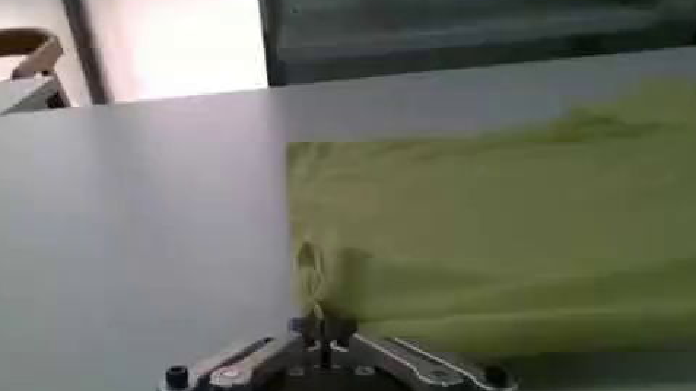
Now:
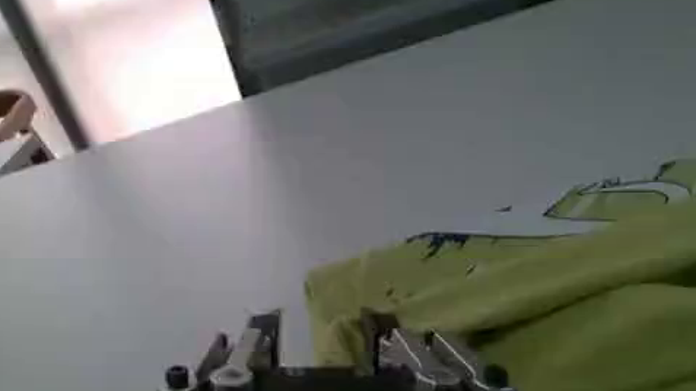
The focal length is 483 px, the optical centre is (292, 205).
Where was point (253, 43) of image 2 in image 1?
[290, 34]
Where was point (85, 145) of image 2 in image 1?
[104, 99]
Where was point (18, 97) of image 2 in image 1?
[47, 38]
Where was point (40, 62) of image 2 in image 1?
[75, 8]
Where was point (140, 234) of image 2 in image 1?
[141, 201]
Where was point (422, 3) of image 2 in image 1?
[467, 30]
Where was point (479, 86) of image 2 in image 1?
[513, 124]
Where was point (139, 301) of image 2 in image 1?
[125, 269]
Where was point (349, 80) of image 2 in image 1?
[382, 91]
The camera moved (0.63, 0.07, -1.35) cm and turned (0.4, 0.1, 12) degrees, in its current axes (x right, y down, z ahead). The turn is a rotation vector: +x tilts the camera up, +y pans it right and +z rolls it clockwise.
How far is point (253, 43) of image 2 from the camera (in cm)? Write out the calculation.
Match in image 1: (290, 34)
Lens distortion: small
With the camera's turn undone = (290, 34) rotated by (-0.4, -0.1, -12) degrees = (254, 42)
Parallax in x = 254 − 253 = 1 px, too small to triangulate
Estimated depth ≈ 125.1 cm
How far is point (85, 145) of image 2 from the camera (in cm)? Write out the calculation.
Match in image 1: (104, 99)
Lens distortion: small
With the camera's turn undone = (104, 99) rotated by (-0.4, -0.1, -12) degrees = (86, 144)
Parallax in x = 86 − 85 = 1 px, too small to triangulate
Estimated depth ≈ 179.0 cm
